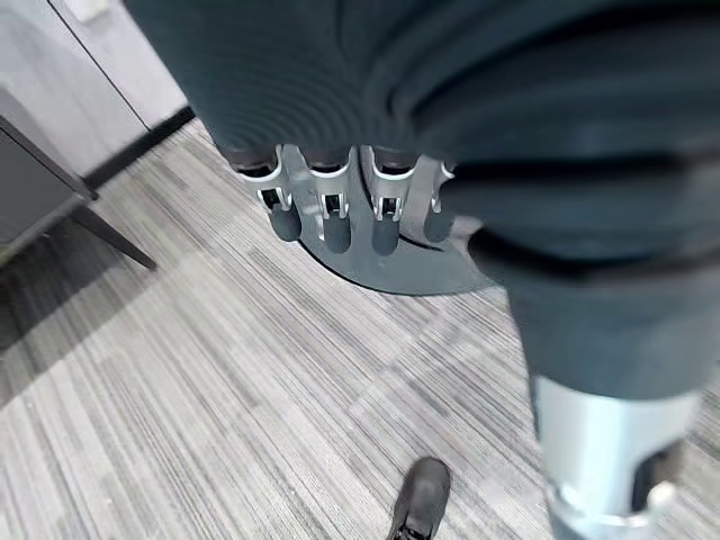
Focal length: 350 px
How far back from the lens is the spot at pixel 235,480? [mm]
It's 595 mm away.
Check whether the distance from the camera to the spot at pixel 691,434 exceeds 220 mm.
Yes.
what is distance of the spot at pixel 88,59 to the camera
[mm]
The camera is 819 mm from the spot at pixel 88,59.
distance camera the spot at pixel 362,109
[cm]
The spot at pixel 362,109 sits about 6.7 cm away.
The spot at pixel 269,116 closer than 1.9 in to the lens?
No.
